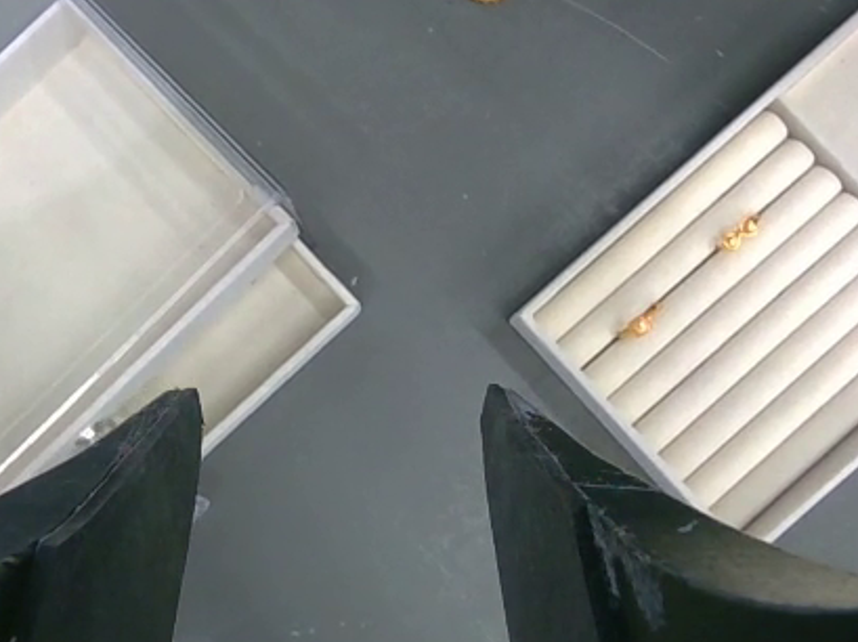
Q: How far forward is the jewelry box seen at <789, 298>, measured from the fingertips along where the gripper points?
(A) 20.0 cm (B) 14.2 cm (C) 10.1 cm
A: (B) 14.2 cm
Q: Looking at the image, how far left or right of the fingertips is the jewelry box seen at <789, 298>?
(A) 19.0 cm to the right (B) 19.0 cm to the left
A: (A) 19.0 cm to the right
